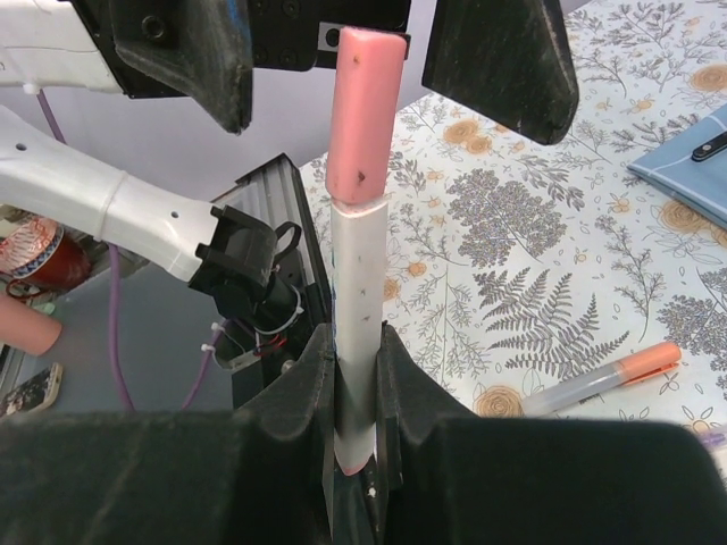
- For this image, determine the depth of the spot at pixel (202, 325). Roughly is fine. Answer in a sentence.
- It's roughly 58 cm from the lens.
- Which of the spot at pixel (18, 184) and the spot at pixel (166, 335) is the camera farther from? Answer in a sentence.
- The spot at pixel (166, 335) is more distant.
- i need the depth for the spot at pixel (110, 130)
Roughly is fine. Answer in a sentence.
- I'd say 63 cm.
